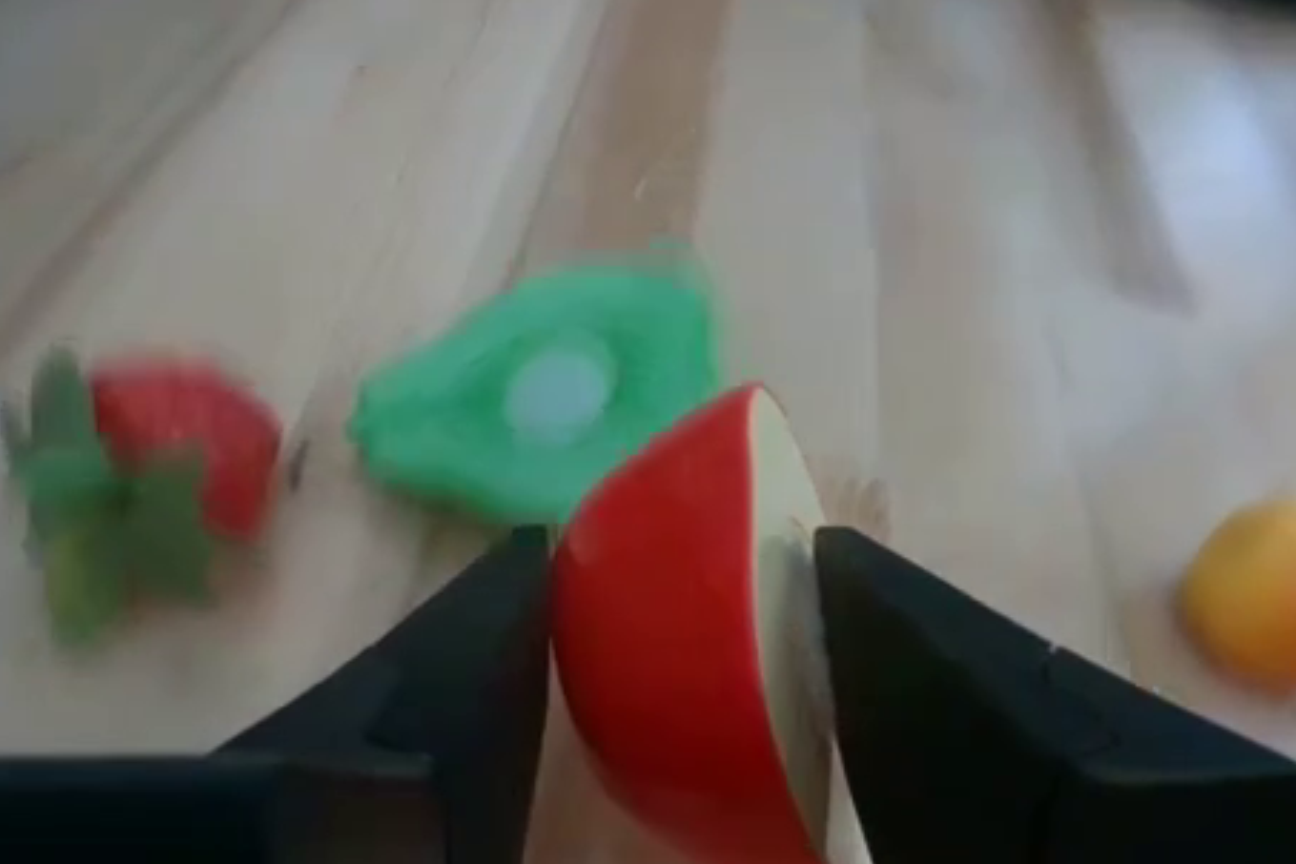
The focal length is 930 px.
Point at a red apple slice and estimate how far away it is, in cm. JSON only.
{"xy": [690, 633], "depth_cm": 8.5}
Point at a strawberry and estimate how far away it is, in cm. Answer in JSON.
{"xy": [161, 456], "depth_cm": 12.1}
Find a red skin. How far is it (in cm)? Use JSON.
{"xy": [579, 633], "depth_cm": 9.2}
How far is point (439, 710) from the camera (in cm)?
6.3
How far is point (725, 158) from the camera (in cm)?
23.4
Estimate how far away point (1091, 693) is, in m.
0.067
